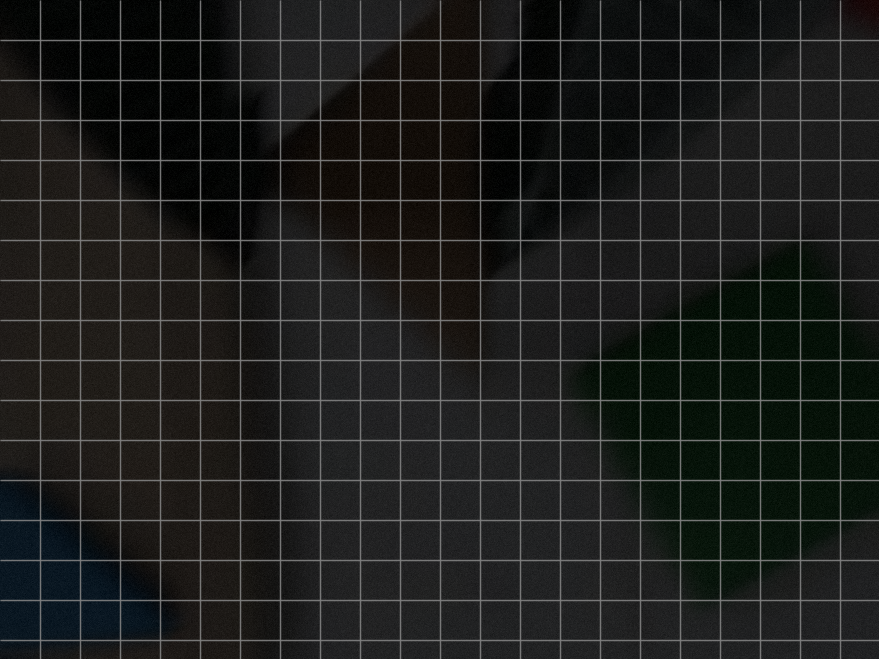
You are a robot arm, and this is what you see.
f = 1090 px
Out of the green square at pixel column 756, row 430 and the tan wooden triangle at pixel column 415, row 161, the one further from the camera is the green square.
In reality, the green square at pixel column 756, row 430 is 3.7 cm wide.
